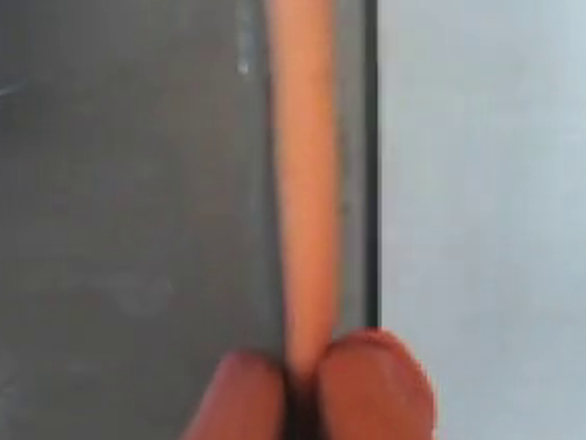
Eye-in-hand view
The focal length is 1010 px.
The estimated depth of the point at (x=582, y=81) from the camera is 0.159 m.
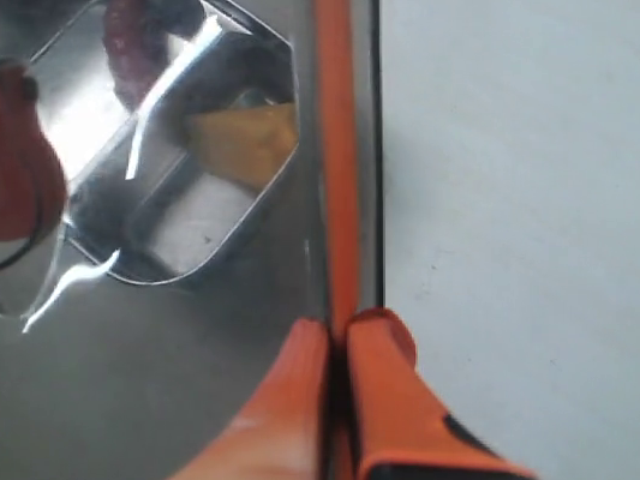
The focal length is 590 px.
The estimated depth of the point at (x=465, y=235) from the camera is 0.341 m.
